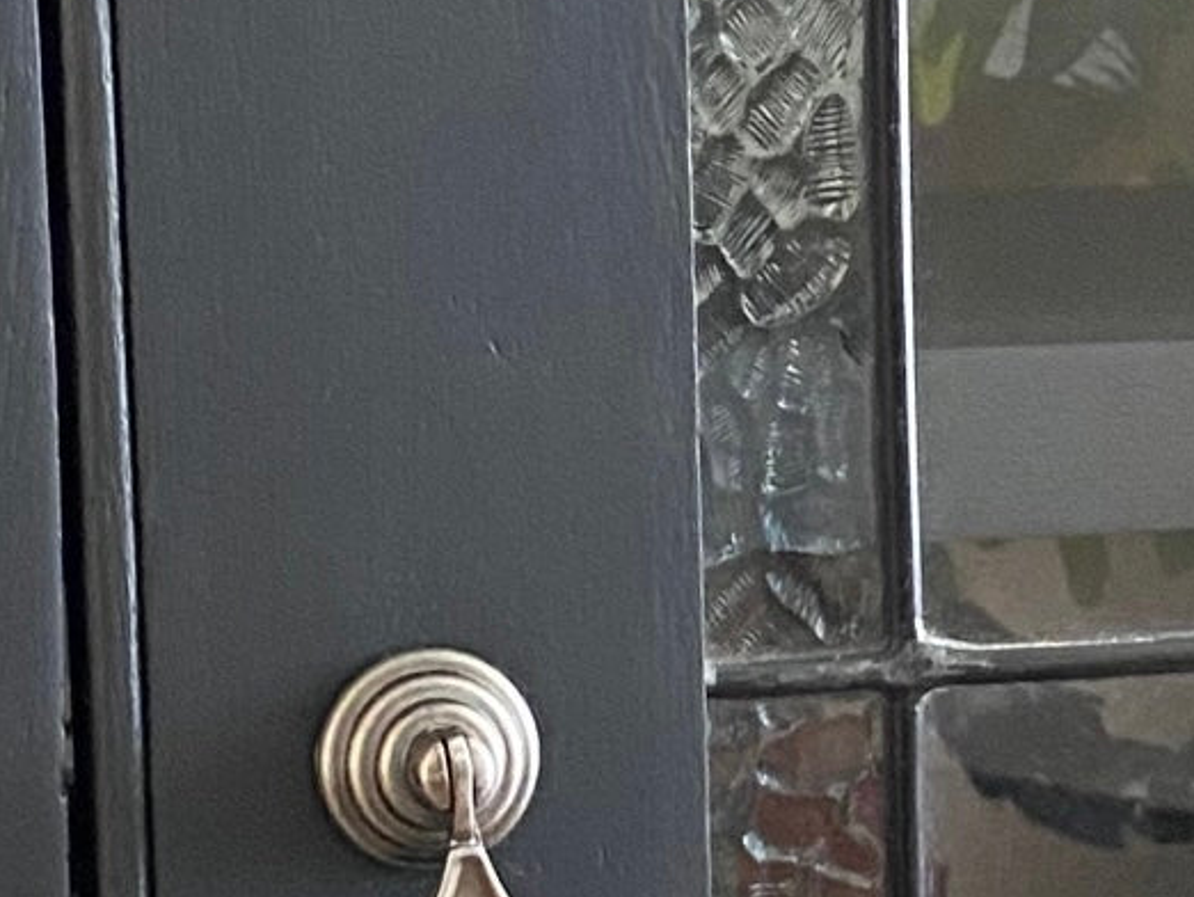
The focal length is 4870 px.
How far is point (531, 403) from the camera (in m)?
0.635
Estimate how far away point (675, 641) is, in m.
0.642
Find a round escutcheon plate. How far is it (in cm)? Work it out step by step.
Location: (412, 758)
Edges: (321, 795), (527, 708)
Size in the image = √((527 − 321)² + (795 − 708)²) = 224 px
Real size ≈ 2.9 cm
Distance from the camera = focal length × real size ÷ size in the image = 4870 × 2.9 ÷ 224 = 63.0 cm
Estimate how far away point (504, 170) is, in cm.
63.2
